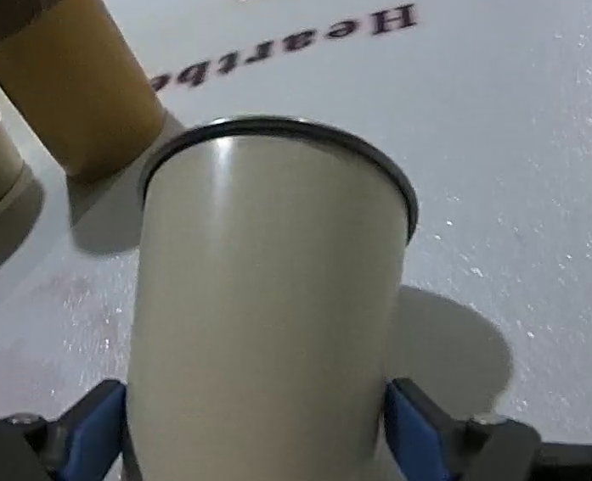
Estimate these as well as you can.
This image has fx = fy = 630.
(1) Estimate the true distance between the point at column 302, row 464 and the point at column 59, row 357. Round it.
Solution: about 6 in
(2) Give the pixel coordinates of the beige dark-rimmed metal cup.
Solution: column 263, row 325
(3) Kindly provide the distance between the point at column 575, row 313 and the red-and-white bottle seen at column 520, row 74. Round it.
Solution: I don't see the red-and-white bottle anywhere in the frame.
